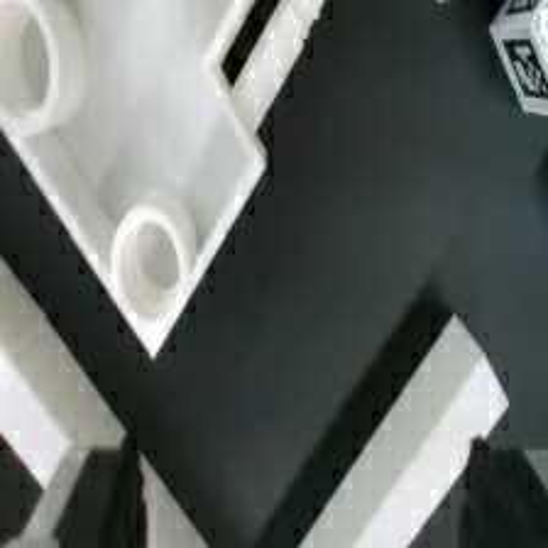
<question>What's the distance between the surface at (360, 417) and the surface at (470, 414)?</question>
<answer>approximately 5.5 cm</answer>
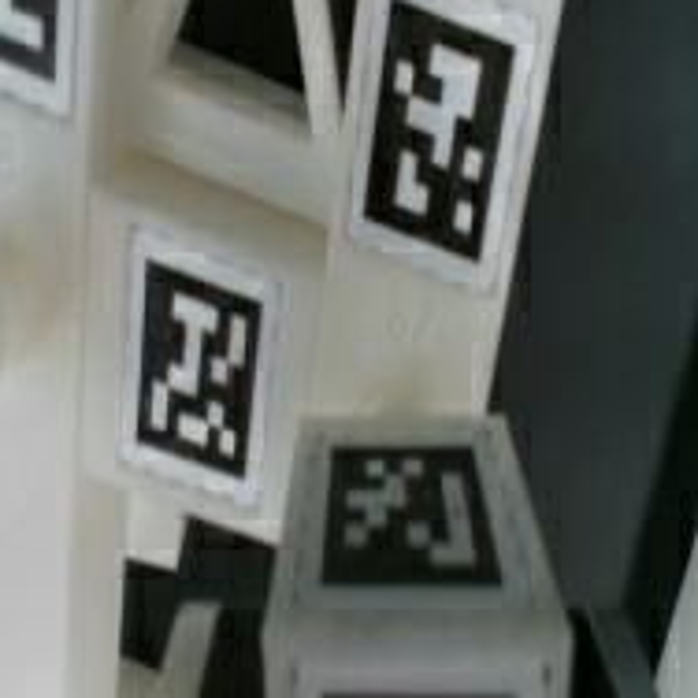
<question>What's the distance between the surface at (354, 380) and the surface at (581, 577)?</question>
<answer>approximately 15.7 cm</answer>
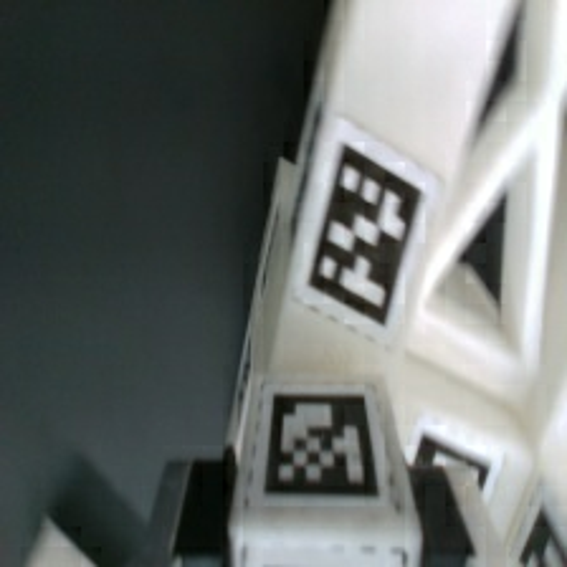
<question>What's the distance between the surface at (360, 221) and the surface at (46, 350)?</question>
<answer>approximately 18.1 cm</answer>
